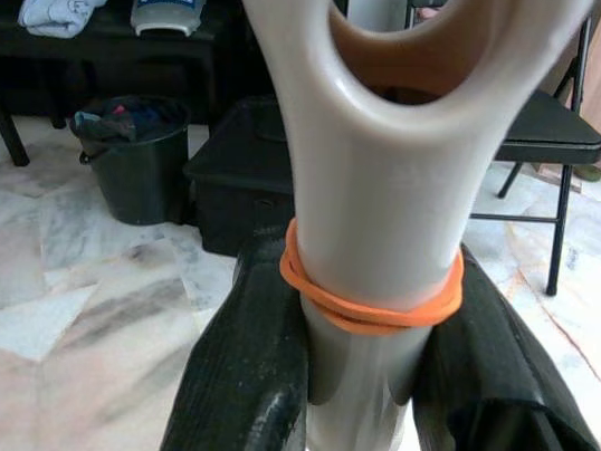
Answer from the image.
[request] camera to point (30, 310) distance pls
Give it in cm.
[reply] 97.3cm
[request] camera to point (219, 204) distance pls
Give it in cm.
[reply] 102.2cm
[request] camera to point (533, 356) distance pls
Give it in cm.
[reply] 6.1cm
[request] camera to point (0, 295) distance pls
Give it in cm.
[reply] 100.0cm
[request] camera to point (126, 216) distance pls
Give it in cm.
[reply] 116.1cm
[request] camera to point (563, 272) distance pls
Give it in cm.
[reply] 108.7cm
